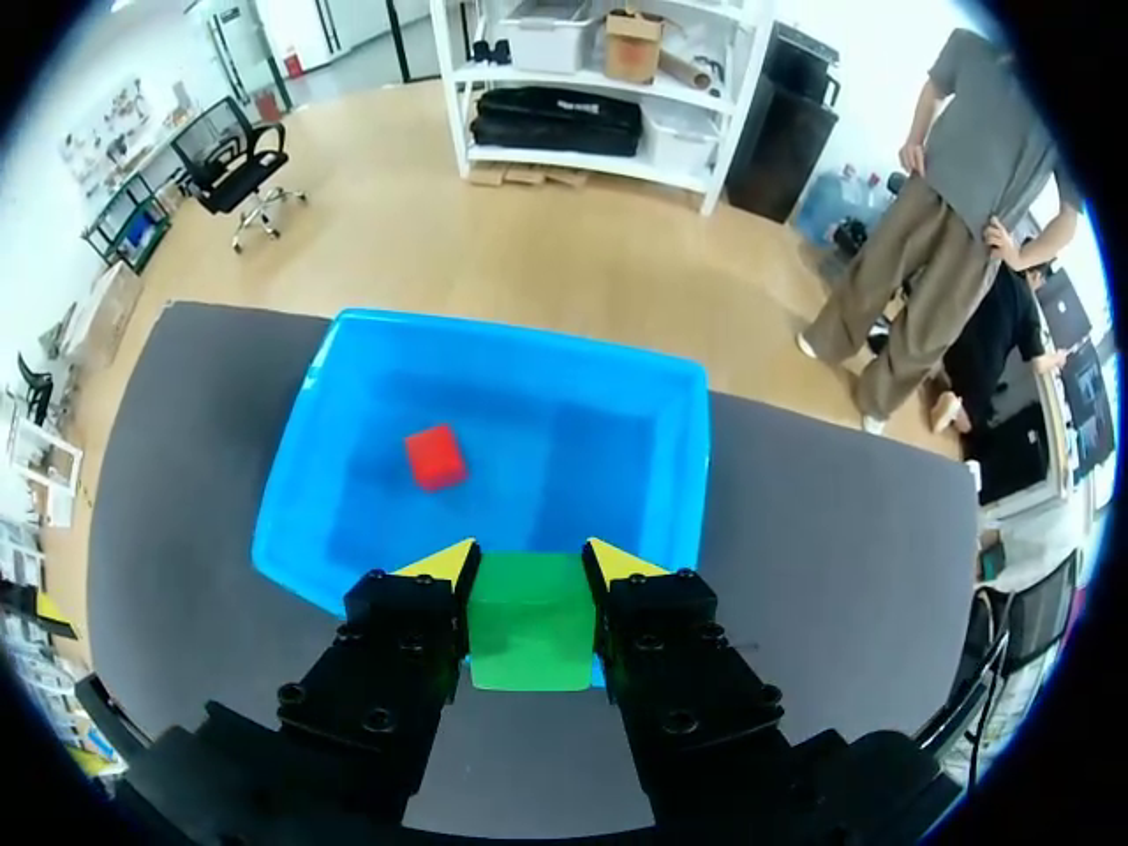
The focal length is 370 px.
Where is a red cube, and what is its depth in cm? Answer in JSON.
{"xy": [436, 462], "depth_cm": 21.1}
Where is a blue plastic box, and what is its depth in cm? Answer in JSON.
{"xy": [582, 432], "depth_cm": 24.8}
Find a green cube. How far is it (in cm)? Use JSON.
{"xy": [531, 612], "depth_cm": 8.5}
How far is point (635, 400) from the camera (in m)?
0.23
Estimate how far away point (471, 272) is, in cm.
122.5
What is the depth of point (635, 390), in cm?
21.4
